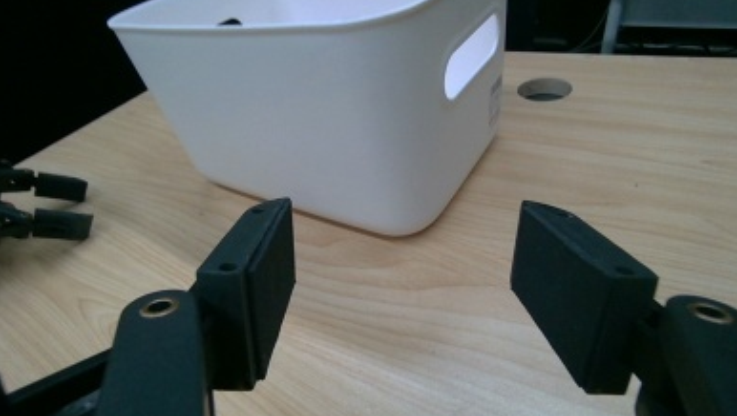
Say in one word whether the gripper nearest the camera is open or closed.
open
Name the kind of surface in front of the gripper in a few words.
light wood-grain tabletop
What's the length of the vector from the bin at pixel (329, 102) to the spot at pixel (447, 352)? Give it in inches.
Around 5.7 inches
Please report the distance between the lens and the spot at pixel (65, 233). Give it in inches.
Around 13.5 inches
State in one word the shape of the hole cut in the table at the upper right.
round
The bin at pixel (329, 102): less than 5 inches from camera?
No
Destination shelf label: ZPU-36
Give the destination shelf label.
ZPU-36
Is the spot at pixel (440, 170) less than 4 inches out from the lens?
No
